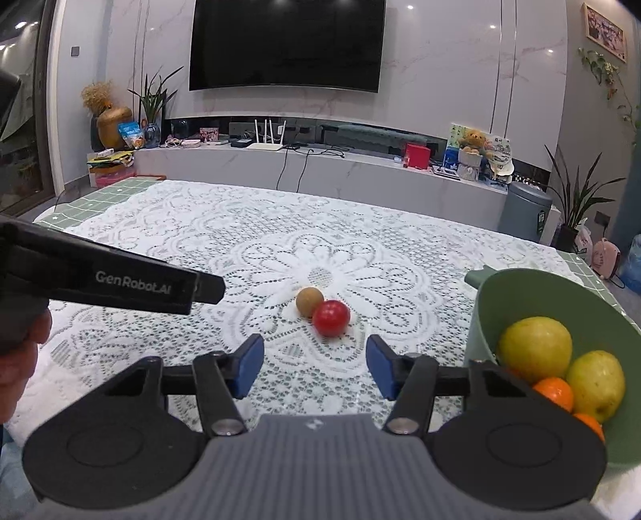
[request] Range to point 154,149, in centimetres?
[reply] 171.8 cm
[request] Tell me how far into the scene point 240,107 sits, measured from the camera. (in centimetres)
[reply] 170.8 cm
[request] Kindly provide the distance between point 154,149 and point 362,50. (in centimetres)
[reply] 147.0 cm
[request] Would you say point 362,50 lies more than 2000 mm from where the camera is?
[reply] no
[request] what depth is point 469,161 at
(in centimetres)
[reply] 143.9 cm
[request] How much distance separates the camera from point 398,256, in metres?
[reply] 0.394 m
